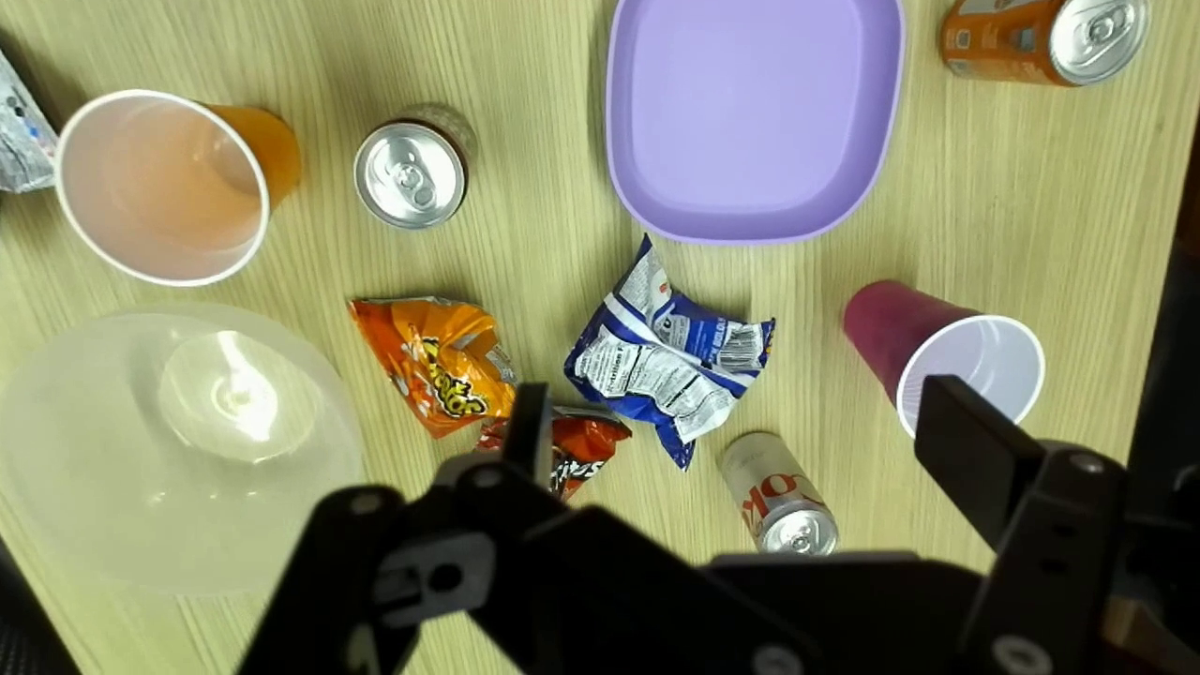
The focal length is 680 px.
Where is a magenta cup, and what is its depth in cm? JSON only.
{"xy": [919, 336], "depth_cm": 41.3}
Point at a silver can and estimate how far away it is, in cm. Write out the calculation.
Position in the image: (414, 157)
Endpoints: (359, 152), (468, 176)
Span in pixels = sqrt((468 - 359)^2 + (176 - 152)^2) = 112 px
Real span: about 5.4 cm
Distance = focal length * real span / span in pixels = 680 * 5.4 / 112 = 32.8 cm
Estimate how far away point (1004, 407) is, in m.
0.44
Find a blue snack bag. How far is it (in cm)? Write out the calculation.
Position in the image: (664, 362)
Endpoints: (598, 309), (737, 400)
Span in pixels = sqrt((737 - 598)^2 + (400 - 309)^2) = 166 px
Real span: about 11.3 cm
Distance = focal length * real span / span in pixels = 680 * 11.3 / 166 = 46.3 cm
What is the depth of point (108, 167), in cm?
33.8
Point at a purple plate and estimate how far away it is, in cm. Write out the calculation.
Position in the image: (756, 81)
Endpoints: (607, 122), (892, 122)
Span in pixels = 892 - 607 = 285 px
Real span: about 18.4 cm
Distance = focal length * real span / span in pixels = 680 * 18.4 / 285 = 43.9 cm
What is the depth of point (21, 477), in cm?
41.8
